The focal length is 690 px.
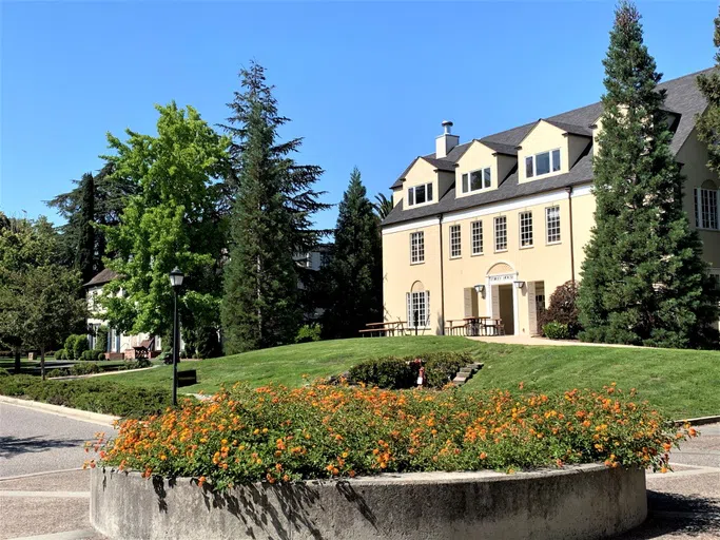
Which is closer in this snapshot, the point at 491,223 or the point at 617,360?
the point at 617,360

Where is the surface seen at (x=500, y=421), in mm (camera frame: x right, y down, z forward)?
(1497, 1616, 7363)

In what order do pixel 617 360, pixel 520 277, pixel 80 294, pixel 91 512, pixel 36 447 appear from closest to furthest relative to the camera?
pixel 91 512 < pixel 36 447 < pixel 617 360 < pixel 520 277 < pixel 80 294

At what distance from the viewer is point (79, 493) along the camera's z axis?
8.87 metres

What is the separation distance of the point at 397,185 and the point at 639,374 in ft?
90.6

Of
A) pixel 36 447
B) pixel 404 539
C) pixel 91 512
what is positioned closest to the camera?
pixel 404 539

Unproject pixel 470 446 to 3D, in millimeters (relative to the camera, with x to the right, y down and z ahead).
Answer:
(1057, 1687, 6586)

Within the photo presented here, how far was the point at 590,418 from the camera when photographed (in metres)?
7.25

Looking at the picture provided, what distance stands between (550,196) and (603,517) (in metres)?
26.7

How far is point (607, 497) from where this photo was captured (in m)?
6.60

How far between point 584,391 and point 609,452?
5.66 feet

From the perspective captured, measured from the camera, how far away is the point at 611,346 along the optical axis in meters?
23.2

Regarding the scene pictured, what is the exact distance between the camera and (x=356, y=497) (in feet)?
19.3

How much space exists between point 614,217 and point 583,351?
26.8ft

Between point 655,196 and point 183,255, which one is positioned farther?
point 183,255

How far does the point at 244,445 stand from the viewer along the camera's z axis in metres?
6.30

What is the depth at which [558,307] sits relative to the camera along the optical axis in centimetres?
2923

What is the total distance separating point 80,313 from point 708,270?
1090 inches

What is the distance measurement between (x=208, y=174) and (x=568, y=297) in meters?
20.6

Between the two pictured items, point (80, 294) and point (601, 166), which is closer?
point (601, 166)

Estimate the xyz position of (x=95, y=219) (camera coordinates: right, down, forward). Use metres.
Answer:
(-24.40, -4.62, 63.59)

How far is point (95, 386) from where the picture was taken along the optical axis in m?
21.5

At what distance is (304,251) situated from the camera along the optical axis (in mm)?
49594
